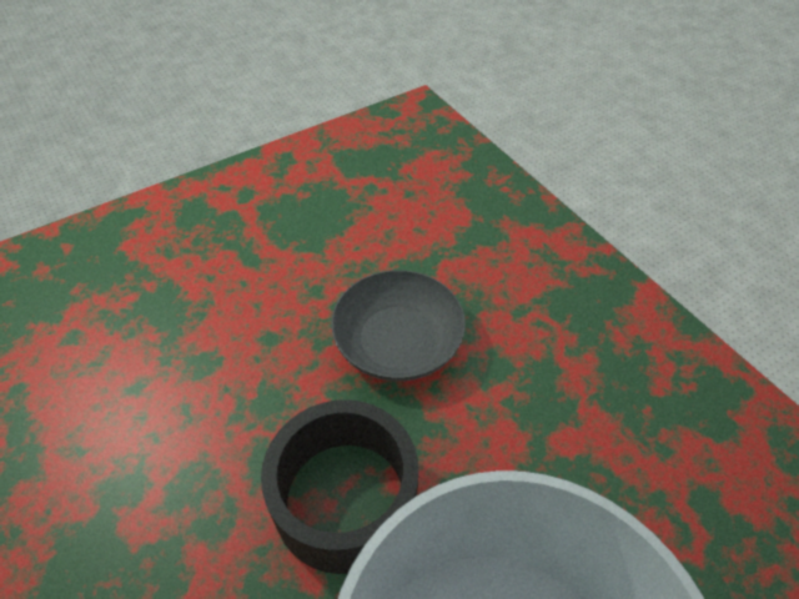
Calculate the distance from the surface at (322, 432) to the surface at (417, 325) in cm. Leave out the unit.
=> 13
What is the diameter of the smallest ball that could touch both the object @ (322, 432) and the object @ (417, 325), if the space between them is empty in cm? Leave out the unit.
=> 3
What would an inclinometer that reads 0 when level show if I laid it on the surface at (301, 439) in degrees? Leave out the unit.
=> 90
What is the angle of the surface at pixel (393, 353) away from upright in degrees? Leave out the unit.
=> 90
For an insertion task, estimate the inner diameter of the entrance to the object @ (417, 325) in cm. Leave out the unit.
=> 10
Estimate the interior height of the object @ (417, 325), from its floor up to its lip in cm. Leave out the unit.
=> 2
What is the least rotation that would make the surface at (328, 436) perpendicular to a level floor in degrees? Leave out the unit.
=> 0
